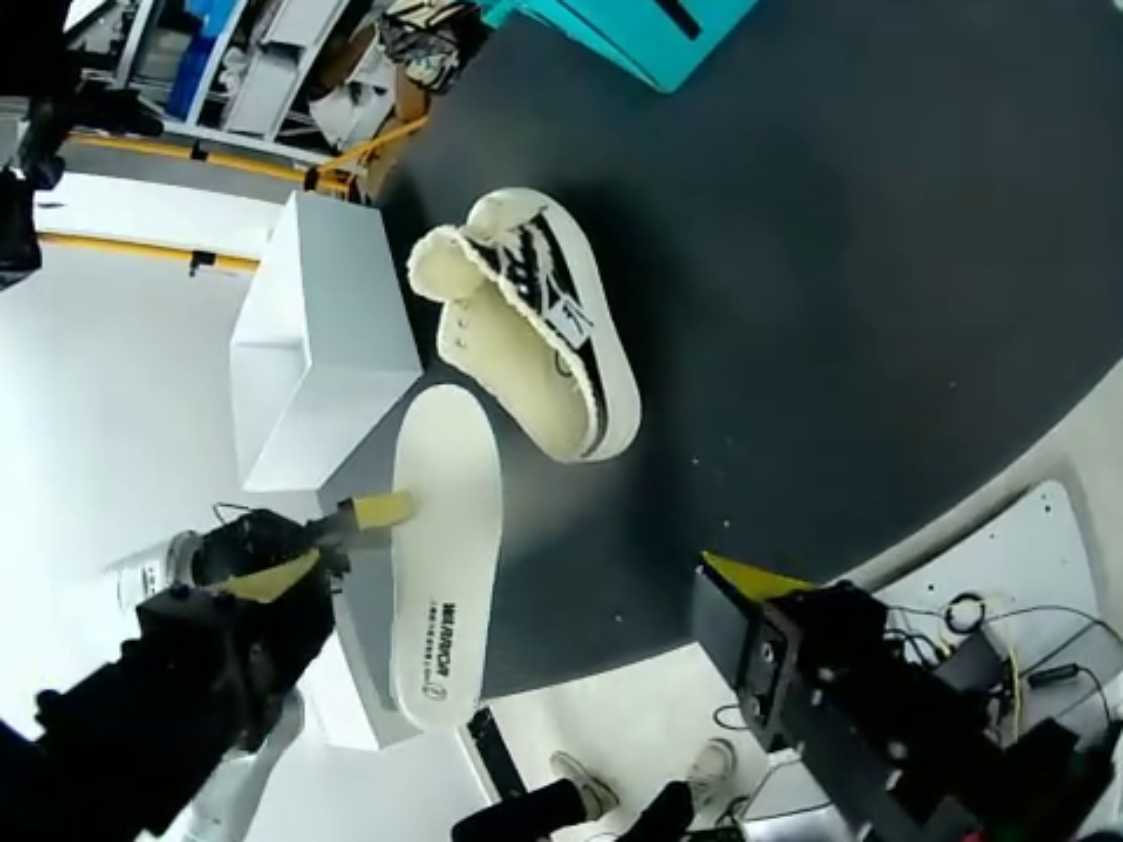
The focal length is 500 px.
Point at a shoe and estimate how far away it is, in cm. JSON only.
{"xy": [514, 277], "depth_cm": 33.4}
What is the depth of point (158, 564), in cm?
30.1
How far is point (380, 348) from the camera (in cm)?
54.9
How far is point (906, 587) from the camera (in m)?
0.65
